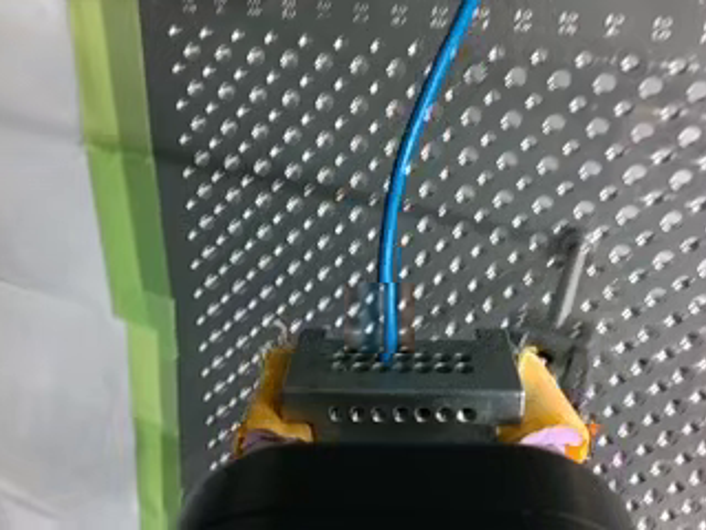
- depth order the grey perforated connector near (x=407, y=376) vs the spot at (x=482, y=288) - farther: spot at (x=482, y=288)
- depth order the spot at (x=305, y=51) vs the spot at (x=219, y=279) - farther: spot at (x=219, y=279)
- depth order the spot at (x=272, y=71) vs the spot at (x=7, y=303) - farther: spot at (x=7, y=303)
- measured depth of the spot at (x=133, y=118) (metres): 0.409
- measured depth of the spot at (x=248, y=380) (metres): 0.449
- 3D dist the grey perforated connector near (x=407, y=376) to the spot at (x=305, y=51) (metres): 0.272
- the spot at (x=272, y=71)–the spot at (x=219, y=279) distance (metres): 0.137
